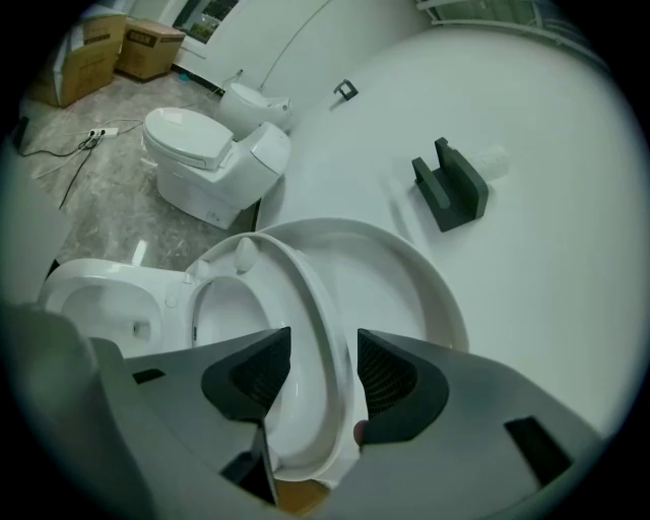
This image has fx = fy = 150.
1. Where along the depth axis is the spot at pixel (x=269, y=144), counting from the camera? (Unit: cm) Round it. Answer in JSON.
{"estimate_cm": 51}
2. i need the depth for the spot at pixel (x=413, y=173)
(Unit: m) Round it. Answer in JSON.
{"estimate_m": 0.34}
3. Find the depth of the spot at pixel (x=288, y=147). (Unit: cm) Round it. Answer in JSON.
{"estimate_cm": 61}
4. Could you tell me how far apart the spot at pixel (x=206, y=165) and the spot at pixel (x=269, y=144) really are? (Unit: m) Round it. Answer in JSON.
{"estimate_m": 0.28}
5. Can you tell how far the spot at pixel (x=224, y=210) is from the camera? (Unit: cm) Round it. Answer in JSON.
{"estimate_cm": 75}
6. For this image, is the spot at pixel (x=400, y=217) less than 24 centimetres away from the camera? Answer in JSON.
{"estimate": false}
